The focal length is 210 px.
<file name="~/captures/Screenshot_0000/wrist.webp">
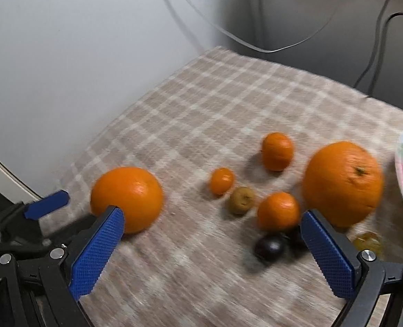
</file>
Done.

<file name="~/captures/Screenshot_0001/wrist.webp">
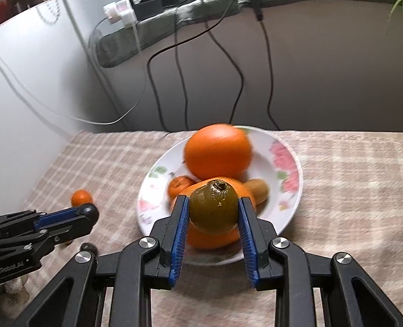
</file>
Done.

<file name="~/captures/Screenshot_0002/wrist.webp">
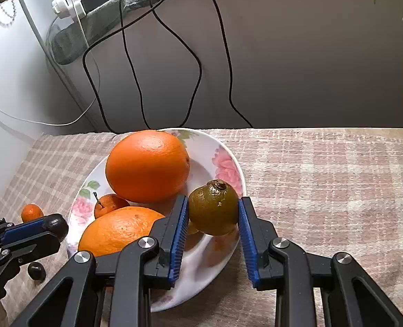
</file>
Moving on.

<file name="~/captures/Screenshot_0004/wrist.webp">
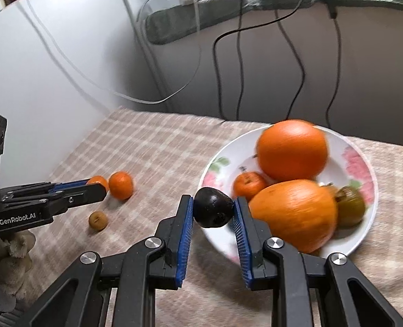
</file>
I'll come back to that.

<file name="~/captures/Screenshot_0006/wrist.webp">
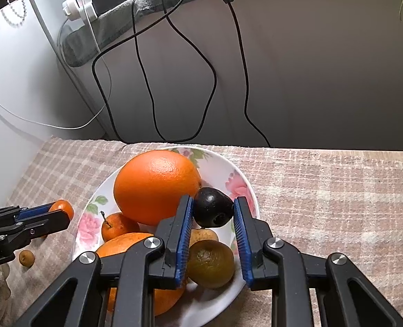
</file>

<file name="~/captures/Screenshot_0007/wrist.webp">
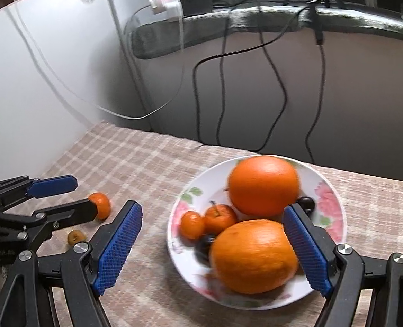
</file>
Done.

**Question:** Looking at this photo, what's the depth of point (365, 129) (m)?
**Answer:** 0.303 m

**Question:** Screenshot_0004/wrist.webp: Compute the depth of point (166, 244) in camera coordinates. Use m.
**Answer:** 0.082 m

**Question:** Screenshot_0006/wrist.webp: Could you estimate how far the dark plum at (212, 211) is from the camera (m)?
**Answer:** 0.118 m

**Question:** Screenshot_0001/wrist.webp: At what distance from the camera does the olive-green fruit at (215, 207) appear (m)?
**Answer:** 0.117 m

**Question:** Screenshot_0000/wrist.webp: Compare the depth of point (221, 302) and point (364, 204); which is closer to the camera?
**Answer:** Point (364, 204)

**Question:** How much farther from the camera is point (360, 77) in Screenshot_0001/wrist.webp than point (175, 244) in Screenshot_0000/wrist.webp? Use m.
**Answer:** 0.091 m

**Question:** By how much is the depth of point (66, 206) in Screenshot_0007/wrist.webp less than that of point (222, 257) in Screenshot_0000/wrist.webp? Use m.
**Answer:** 0.037 m

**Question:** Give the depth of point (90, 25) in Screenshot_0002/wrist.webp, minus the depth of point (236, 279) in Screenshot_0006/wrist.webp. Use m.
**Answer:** 0.196 m

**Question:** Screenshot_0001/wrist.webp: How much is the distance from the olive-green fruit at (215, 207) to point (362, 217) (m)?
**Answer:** 0.162 m

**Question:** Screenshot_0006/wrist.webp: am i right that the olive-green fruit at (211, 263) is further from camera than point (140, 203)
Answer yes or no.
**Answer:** No

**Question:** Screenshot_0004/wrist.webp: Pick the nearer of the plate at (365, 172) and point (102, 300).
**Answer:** Point (102, 300)

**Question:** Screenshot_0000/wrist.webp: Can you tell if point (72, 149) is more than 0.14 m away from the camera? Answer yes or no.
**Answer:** Yes

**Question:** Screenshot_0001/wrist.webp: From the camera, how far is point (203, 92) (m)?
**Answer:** 0.460 m

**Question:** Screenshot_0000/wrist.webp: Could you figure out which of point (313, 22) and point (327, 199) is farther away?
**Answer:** Point (313, 22)

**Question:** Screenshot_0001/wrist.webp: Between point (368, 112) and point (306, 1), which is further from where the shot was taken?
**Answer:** Point (368, 112)

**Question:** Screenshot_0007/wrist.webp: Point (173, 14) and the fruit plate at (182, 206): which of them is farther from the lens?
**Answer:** Point (173, 14)

